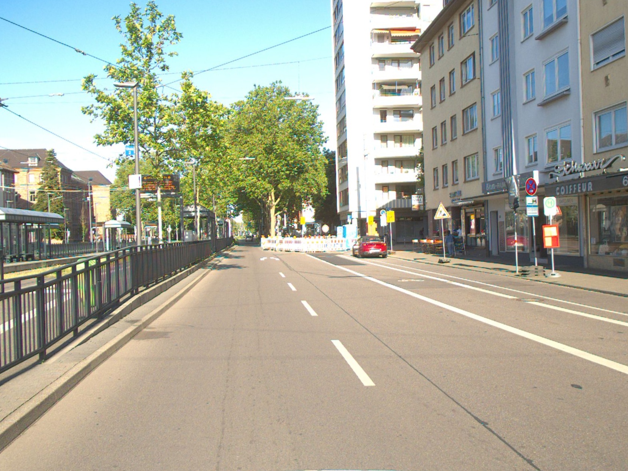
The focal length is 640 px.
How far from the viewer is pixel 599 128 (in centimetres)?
2394

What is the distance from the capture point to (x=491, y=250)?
34776 millimetres

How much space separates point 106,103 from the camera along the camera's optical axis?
18.2 meters

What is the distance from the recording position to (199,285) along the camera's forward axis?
20.5m

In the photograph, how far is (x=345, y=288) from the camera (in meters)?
19.3

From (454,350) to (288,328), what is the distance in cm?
320

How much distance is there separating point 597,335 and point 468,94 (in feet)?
95.2

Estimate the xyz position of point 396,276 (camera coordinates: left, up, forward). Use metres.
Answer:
(-3.14, -1.50, 24.56)

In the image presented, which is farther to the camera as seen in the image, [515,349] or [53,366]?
[515,349]

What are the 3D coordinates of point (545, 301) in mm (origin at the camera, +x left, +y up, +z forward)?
(-5502, -1490, 15242)

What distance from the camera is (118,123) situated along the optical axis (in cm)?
1892

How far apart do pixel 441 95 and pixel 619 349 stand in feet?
119

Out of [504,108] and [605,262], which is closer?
[605,262]

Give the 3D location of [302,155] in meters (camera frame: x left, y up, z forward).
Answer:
(1.45, 9.31, 78.22)

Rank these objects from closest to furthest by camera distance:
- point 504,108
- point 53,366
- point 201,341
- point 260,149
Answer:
1. point 53,366
2. point 201,341
3. point 504,108
4. point 260,149

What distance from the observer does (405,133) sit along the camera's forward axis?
73.5 meters

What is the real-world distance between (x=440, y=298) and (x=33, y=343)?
11.0 metres

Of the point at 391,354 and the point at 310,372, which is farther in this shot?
the point at 391,354

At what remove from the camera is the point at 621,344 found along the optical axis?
29.9 feet

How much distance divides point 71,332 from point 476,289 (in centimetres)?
1255

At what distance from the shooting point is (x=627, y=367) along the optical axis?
7.56 meters

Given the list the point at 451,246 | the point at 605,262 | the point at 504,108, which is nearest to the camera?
the point at 605,262

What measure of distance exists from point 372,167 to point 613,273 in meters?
53.0
